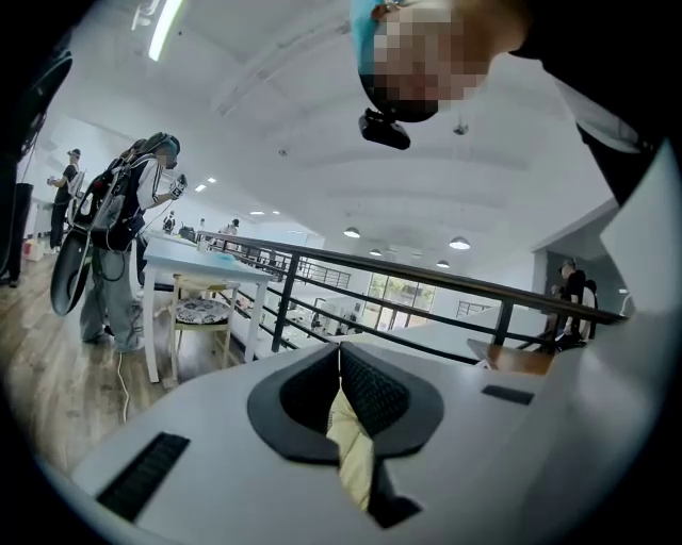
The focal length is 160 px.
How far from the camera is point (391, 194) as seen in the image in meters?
4.338

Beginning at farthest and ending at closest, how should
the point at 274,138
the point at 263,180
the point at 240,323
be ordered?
1. the point at 263,180
2. the point at 274,138
3. the point at 240,323

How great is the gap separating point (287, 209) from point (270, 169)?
120.3cm

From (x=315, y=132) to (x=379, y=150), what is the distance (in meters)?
1.413

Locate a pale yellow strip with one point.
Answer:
(350, 447)

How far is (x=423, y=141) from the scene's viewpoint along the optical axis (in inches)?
95.07

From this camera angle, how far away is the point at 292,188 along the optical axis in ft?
13.644

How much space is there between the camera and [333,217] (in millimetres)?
5803

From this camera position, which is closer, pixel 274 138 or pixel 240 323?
pixel 240 323

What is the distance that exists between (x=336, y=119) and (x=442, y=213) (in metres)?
3.959

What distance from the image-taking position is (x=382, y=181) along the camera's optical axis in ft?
12.884

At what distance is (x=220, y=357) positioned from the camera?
102.5cm

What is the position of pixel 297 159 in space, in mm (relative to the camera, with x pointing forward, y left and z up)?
(3636, 1087, 2826)

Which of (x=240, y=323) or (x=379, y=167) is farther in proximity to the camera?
(x=379, y=167)

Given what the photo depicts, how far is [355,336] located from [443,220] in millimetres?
4714

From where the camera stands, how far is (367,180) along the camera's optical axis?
4.033 metres

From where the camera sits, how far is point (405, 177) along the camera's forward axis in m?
3.520

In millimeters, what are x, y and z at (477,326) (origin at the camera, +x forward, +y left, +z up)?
(649, -708, -301)
